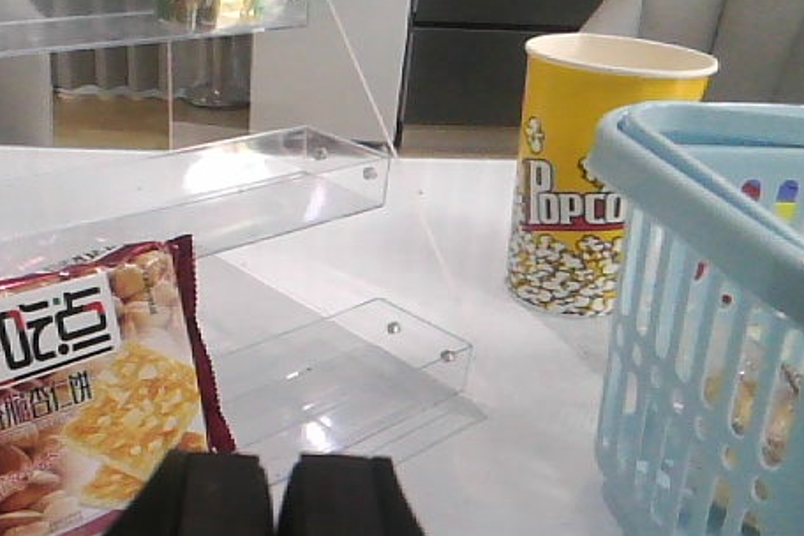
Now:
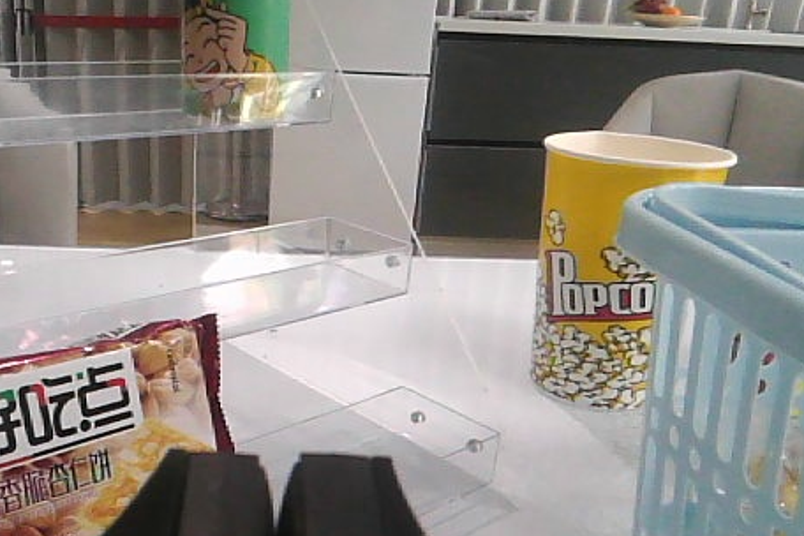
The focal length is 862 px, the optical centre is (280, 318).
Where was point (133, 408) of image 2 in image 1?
[110, 331]
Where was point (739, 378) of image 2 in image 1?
[702, 299]
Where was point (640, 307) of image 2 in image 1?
[615, 217]
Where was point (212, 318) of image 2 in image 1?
[188, 239]
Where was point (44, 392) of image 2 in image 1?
[22, 317]
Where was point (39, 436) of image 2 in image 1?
[19, 360]
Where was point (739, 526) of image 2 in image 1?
[693, 440]
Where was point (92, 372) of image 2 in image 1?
[69, 297]
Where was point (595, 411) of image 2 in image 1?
[566, 319]
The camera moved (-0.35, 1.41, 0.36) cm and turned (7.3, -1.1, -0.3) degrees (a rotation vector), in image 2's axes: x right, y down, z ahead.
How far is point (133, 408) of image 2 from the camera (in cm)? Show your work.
Match in image 1: (110, 331)
Lens distortion: small
Without the rotation = (110, 331) rotated by (-7.3, 1.1, 0.3) degrees = (125, 441)
Parallax in y = 441 - 408 = 33 px
Pixels from centre = 441 - 318 = 123 px
Depth = (focal length * move down - pixels from centre * move ahead) / parallax = (862 * 1.41 - 123 * 0.36) / 33 = (1215.42 - 44.28) / 33 = 1171.14 / 33 = 35.5 cm
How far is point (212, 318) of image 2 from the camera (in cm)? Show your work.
Match in image 1: (188, 239)
Lens distortion: small
Without the rotation = (188, 239) rotated by (-7.3, 1.1, 0.3) degrees = (205, 349)
Parallax in y = 349 - 318 = 31 px
Pixels from centre = 349 - 318 = 31 px
Depth = (focal length * move down - pixels from centre * move ahead) / parallax = (862 * 1.41 - 31 * 0.36) / 31 = (1215.42 - 11.16) / 31 = 1204.26 / 31 = 38.8 cm
